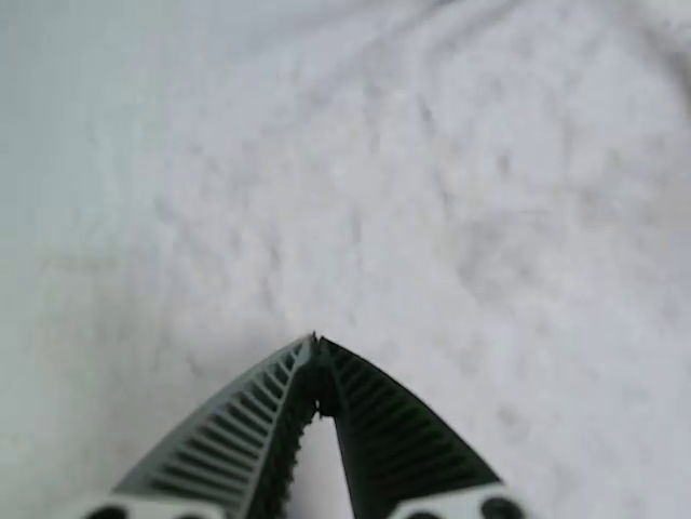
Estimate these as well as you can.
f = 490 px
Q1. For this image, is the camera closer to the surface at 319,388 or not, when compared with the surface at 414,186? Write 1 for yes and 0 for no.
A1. 1

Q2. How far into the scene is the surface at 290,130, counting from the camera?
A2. Close to 19.4 cm.

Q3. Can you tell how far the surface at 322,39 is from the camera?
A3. Around 20.7 cm.

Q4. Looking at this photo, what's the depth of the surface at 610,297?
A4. It's about 14.7 cm away.

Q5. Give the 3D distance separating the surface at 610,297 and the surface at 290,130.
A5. It's about 12.8 cm.

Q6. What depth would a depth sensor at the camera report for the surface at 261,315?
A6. Roughly 16.9 cm.

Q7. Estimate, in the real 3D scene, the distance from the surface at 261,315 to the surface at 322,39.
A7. About 12.0 cm, straight-line.

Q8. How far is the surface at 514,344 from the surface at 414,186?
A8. Looks like 6.4 cm.

